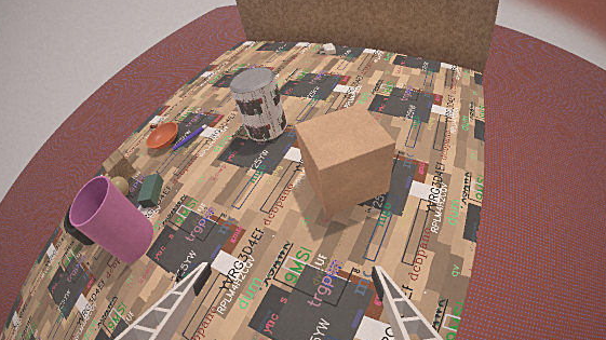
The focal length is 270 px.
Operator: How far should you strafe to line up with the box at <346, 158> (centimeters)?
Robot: right by 4.5 centimeters
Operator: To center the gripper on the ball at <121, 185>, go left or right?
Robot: left
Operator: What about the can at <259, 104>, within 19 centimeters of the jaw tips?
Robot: no
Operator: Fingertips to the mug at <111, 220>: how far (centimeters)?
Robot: about 30.8 centimeters
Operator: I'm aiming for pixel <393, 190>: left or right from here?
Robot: right
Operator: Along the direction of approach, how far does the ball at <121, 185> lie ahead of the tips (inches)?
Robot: about 11.5 inches
